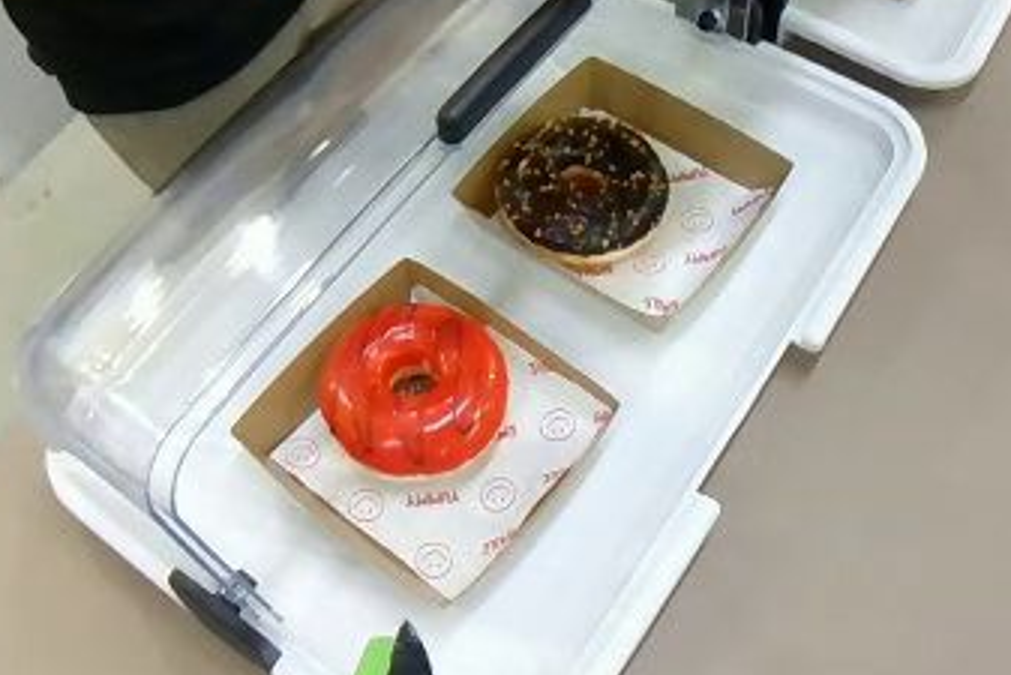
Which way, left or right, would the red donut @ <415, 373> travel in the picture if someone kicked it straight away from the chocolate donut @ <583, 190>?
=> left
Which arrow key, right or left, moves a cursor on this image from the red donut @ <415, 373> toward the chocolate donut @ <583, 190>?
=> right
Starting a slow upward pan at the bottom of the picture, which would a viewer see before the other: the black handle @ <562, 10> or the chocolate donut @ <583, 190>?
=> the chocolate donut
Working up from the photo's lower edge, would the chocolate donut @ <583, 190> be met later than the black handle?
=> no
